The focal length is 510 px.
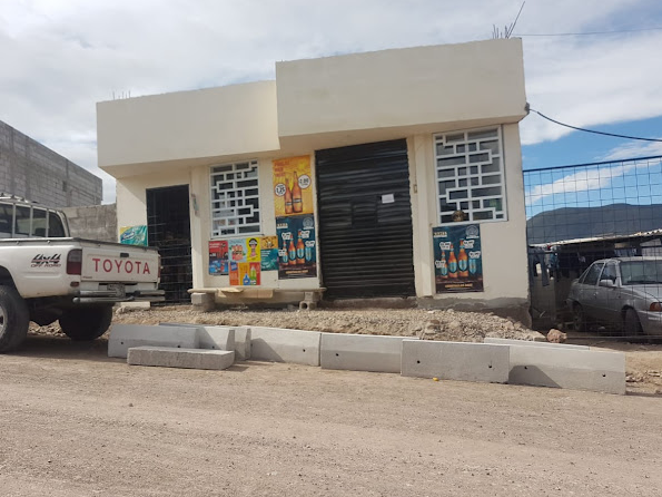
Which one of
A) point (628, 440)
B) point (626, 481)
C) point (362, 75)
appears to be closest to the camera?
point (626, 481)

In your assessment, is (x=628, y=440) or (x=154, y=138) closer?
(x=628, y=440)

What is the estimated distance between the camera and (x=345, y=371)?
6861mm

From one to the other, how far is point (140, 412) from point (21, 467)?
1320 mm

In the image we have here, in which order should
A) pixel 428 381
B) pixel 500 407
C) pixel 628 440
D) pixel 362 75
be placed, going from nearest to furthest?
pixel 628 440 → pixel 500 407 → pixel 428 381 → pixel 362 75

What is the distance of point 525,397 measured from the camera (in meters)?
5.73

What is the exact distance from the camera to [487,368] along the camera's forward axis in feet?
20.8

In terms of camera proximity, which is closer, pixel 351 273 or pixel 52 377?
pixel 52 377

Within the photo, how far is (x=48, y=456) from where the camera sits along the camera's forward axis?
11.9 ft

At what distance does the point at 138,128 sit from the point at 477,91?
724 centimetres

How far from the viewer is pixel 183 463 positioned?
11.8 feet

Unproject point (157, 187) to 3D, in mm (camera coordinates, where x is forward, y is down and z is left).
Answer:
(12072, -1434, 4098)

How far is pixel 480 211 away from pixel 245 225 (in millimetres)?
4991

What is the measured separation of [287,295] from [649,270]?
22.9 ft

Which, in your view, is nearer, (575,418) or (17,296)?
(575,418)

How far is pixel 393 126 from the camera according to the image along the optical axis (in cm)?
974

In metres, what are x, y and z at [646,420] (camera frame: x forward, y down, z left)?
(5.08, 1.67, -3.08)

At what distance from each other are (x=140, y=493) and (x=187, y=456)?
1.99ft

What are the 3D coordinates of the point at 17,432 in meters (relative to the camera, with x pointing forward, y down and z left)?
(4.08, 1.46, 2.49)

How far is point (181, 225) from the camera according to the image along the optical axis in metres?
12.0

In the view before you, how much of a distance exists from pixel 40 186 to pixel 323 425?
56.9 feet

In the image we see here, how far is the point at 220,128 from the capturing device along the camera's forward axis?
433 inches

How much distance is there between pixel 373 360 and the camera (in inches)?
268
